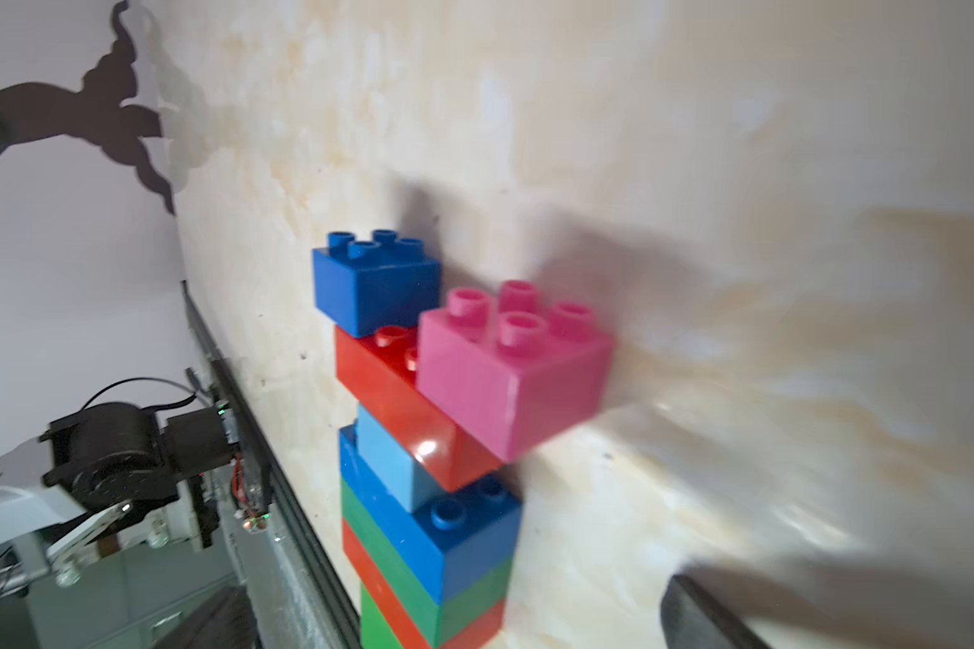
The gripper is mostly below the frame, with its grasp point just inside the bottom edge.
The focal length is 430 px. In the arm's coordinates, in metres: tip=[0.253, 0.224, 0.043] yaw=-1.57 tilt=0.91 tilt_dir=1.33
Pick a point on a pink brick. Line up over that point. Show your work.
Pink brick: at (515, 361)
Where the gripper would land: (569, 535)
Offset right in the picture: about 0.007 m, ignoring height (the point only appears left of the landing spot because of the viewpoint)
Offset up in the picture: about 0.054 m
Picture right, in the arm's axes = (cos(yaw), sin(yaw)) = (cos(-1.57), sin(-1.57)) = (0.001, -1.000)
Picture up, in the arm's axes = (-sin(yaw), cos(yaw)) = (1.000, 0.001)
Move = offset right * picture right + offset up * picture up = 0.007 * (0.001, -1.000) + 0.054 * (1.000, 0.001) = (0.054, -0.007) m
New position = tip + move = (0.253, 0.224) + (0.054, -0.007) = (0.307, 0.217) m
Distance to move = sqrt(0.054^2 + (-0.007)^2) = 0.054 m
Lined up to begin with (within 0.02 m)? 0.054 >= 0.02, so no
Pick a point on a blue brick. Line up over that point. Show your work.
Blue brick: at (376, 279)
Where the gripper would land: (569, 535)
Offset right in the picture: about -0.051 m
Offset up in the picture: about 0.064 m
Picture right, in the arm's axes = (cos(yaw), sin(yaw)) = (cos(-1.57), sin(-1.57)) = (0.001, -1.000)
Picture up, in the arm's axes = (-sin(yaw), cos(yaw)) = (1.000, 0.001)
Move = offset right * picture right + offset up * picture up = -0.051 * (0.001, -1.000) + 0.064 * (1.000, 0.001) = (0.064, 0.051) m
New position = tip + move = (0.253, 0.224) + (0.064, 0.051) = (0.317, 0.275) m
Distance to move = sqrt(0.064^2 + 0.051^2) = 0.082 m
Lined up to begin with (within 0.02 m)? 0.082 >= 0.02, so no
